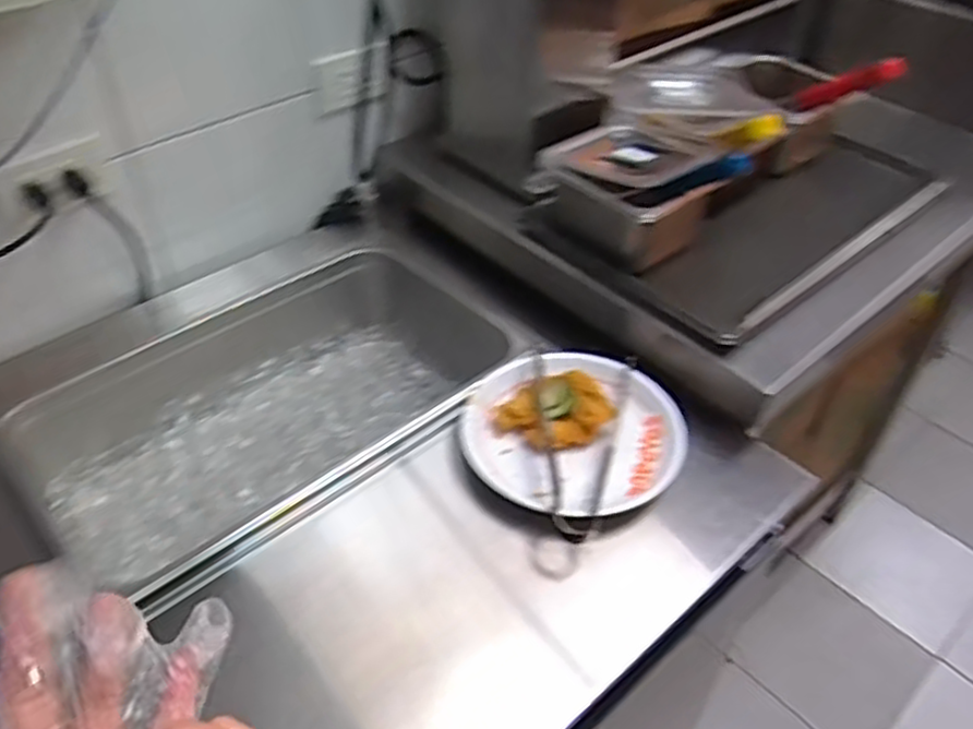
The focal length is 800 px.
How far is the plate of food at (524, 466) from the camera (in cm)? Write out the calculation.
Opposite edges: (458, 434), (688, 436)
Actual span: about 23.7 cm
Span in pixels = sqrt((688 - 458)^2 + (436 - 434)^2) = 230 px
Distance = focal length * actual span / span in pixels = 800 * 23.7 / 230 = 82.4 cm
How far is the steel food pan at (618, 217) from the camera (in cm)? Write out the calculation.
Opposite edges: (547, 151), (702, 224)
Actual span: about 19.9 cm
Span in pixels = sqrt((702 - 547)^2 + (224 - 151)^2) = 171 px
Distance = focal length * actual span / span in pixels = 800 * 19.9 / 171 = 93.1 cm
